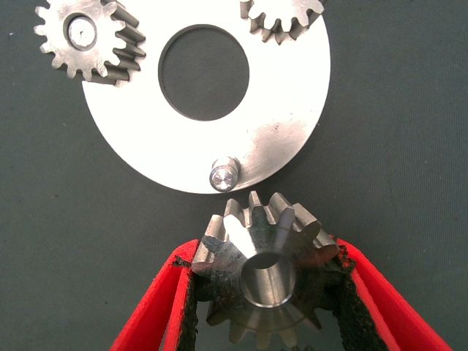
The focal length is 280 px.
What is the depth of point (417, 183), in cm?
17.5
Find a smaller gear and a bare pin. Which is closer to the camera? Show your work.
Smaller gear: pixel (266, 276), depth ≈ 8.0 cm
Bare pin: pixel (221, 175), depth ≈ 14.5 cm
Comparison: 8.0 < 14.5
Closer to the camera: smaller gear
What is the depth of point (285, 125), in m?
0.162
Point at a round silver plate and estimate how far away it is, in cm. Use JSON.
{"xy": [285, 110], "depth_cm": 16.0}
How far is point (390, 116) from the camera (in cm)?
16.6
